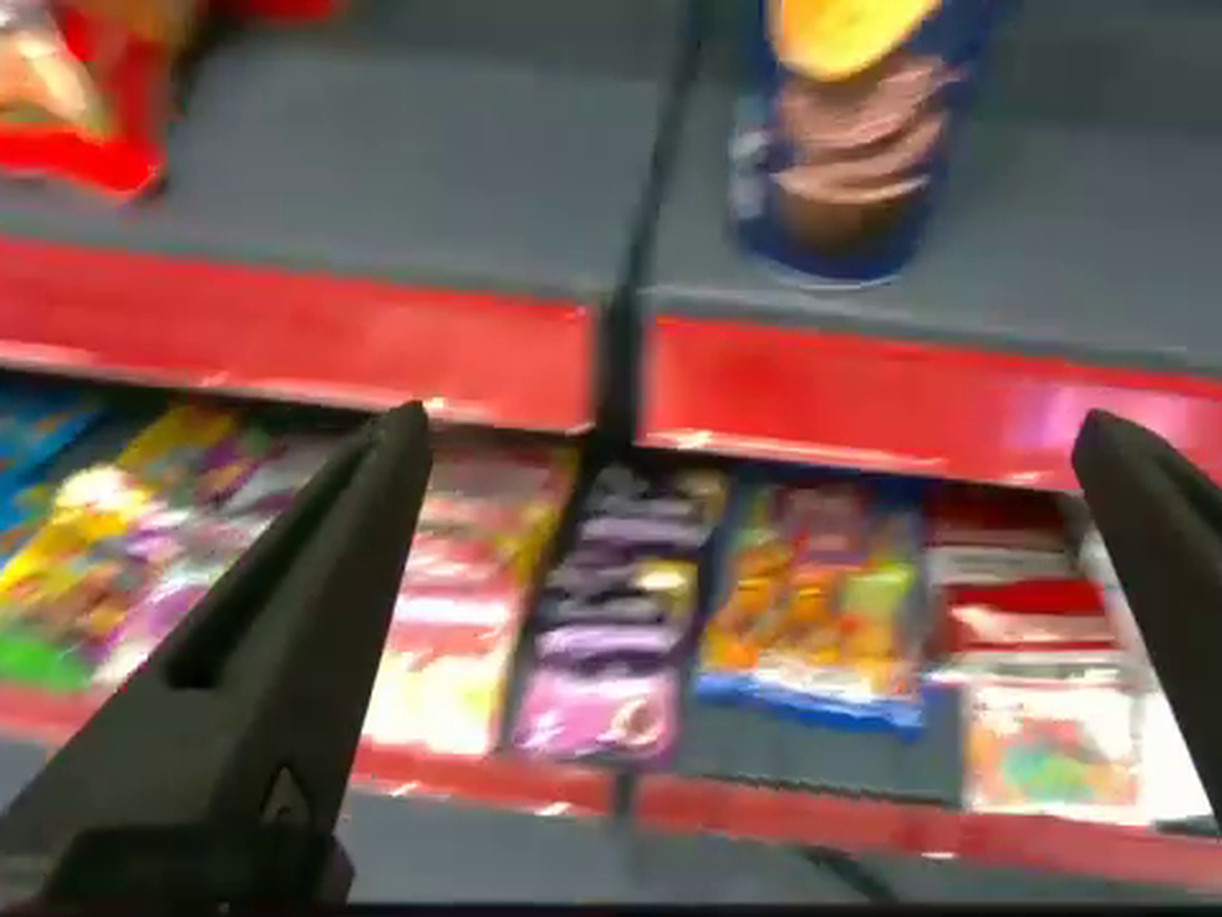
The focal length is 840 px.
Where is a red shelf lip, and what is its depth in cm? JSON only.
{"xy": [77, 309], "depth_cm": 27.2}
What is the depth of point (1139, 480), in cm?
11.2
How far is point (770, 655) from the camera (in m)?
0.600
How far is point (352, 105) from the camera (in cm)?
31.9
